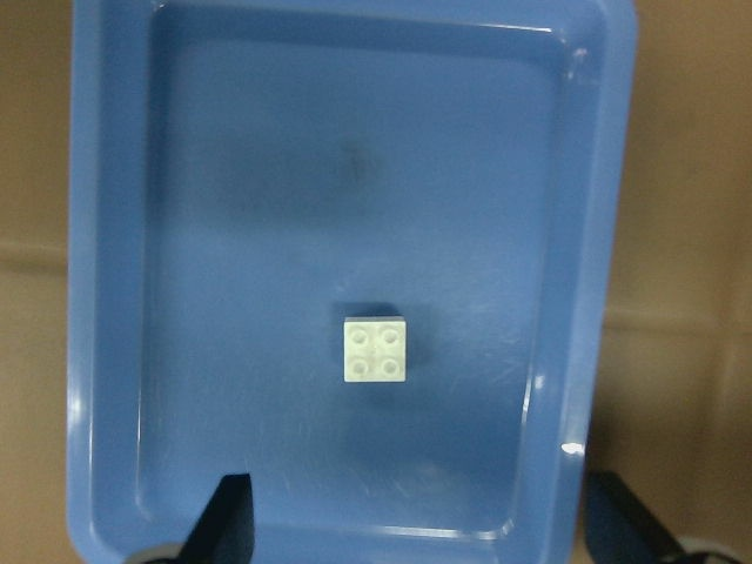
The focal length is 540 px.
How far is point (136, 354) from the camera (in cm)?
29.8
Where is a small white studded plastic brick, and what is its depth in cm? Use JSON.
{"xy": [374, 340], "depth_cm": 28.2}
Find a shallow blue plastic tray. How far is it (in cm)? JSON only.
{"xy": [294, 167], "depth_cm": 29.2}
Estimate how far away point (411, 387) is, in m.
0.305
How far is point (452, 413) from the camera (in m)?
0.307
